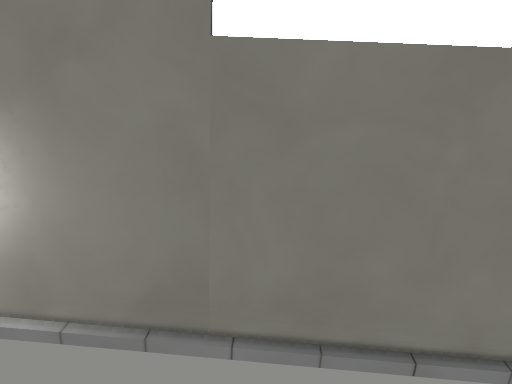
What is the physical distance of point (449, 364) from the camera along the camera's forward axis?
1135 millimetres

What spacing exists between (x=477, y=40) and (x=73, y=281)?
140.4cm

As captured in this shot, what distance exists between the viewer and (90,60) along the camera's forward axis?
3.178ft

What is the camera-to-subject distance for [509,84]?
911 mm

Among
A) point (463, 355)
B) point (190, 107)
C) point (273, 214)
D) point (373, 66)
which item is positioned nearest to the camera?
point (373, 66)

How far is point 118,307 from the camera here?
3.965 feet

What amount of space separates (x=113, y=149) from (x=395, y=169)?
2.684 ft

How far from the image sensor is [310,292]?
1137mm

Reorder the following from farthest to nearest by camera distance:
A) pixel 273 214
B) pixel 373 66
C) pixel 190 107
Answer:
1. pixel 273 214
2. pixel 190 107
3. pixel 373 66

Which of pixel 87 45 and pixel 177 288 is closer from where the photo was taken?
pixel 87 45

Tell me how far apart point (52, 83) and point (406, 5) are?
97.7 centimetres

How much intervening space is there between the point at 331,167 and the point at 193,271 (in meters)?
0.549

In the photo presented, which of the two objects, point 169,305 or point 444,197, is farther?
point 169,305

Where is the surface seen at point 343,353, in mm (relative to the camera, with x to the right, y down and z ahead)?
(288, 531, 1161)

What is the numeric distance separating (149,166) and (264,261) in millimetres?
458

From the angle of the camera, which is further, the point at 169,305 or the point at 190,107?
the point at 169,305

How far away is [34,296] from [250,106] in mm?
990

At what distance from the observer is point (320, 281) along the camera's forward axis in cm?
112.2

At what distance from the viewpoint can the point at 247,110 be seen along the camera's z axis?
0.979 metres

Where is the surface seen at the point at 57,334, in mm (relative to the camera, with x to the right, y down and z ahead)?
(-675, 484, 1200)

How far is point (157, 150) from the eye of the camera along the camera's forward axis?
40.62 inches

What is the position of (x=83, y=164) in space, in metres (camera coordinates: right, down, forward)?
(-0.519, -0.083, 1.061)

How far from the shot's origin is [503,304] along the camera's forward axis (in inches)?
43.32
